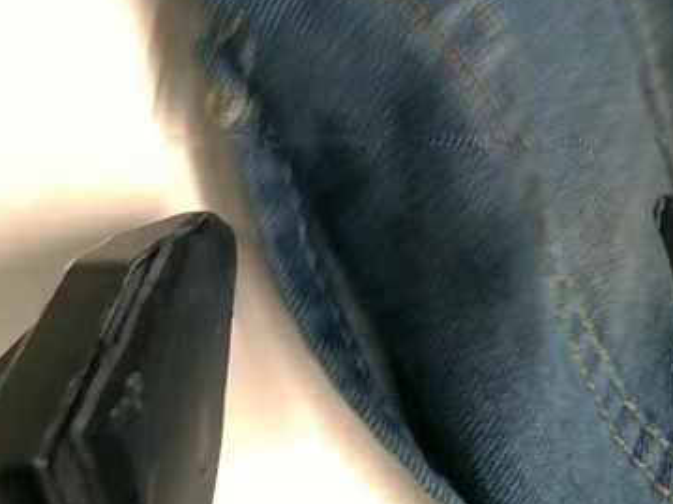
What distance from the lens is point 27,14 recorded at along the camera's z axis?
96 mm

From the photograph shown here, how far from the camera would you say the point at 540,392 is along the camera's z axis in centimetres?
11.9

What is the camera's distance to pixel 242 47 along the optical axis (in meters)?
0.103

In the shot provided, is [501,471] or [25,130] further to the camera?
[501,471]

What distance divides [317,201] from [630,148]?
0.209ft

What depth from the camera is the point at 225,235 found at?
10.3cm

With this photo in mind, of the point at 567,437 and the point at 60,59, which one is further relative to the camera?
the point at 567,437

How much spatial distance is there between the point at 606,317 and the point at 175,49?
8.2 centimetres

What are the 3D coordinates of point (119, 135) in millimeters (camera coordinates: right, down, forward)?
(-29, -16, 100)

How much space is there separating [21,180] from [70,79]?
0.60 inches

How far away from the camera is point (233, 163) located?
0.104m

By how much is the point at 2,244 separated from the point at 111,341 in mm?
26

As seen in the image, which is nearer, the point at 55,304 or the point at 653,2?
the point at 55,304

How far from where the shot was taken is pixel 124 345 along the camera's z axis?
0.074m

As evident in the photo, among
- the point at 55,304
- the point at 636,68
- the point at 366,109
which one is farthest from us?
the point at 636,68

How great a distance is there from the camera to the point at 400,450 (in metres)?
0.116

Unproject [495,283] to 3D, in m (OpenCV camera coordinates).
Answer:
(0.025, 0.005, 0.115)

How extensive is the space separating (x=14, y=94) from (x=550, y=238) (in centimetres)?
8.2

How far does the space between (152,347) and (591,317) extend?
78mm

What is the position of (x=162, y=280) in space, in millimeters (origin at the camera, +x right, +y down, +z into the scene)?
(-20, 3, 88)

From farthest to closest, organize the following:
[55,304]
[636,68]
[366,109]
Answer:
[636,68] > [366,109] > [55,304]

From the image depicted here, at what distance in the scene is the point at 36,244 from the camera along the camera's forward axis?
9.2cm

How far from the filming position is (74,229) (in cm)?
9.5
